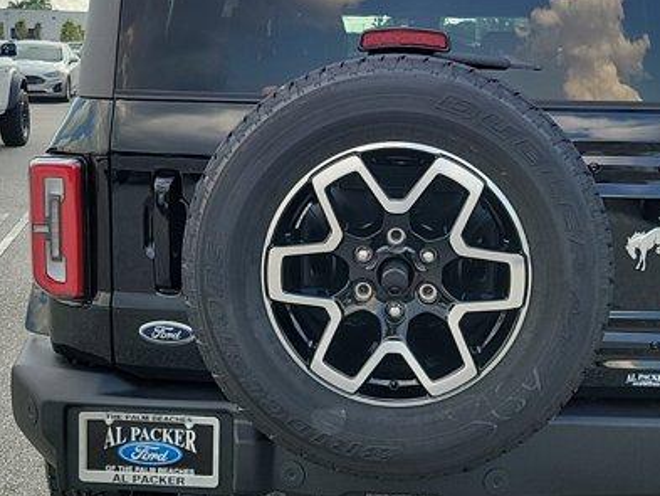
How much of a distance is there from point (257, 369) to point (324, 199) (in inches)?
15.9

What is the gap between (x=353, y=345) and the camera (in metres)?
2.27

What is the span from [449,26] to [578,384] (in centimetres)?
106

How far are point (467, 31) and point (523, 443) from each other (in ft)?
3.69

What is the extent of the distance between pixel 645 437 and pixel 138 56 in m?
1.61

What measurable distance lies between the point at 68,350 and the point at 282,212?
85 cm

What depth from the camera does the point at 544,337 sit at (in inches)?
82.0

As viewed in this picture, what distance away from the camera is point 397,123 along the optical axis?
2.06 meters

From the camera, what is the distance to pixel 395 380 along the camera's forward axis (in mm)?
2233

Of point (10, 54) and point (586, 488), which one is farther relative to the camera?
point (10, 54)

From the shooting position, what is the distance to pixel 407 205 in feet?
6.89

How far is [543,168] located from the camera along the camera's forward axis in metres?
2.05

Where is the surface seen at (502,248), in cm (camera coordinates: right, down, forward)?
(39, 0, 215)

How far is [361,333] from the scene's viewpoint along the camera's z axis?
227cm

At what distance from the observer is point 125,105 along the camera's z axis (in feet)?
8.18

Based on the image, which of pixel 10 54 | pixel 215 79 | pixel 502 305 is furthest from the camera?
pixel 10 54

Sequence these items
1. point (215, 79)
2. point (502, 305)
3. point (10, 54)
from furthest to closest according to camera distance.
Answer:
point (10, 54), point (215, 79), point (502, 305)

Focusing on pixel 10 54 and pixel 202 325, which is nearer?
pixel 202 325

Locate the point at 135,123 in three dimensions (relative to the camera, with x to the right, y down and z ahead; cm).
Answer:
(-50, -32, 247)

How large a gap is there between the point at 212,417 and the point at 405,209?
74 cm

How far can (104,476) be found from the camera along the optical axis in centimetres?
249

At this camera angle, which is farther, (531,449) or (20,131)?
(20,131)

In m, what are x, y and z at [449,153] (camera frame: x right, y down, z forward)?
(0.26, -0.21, 2.08)
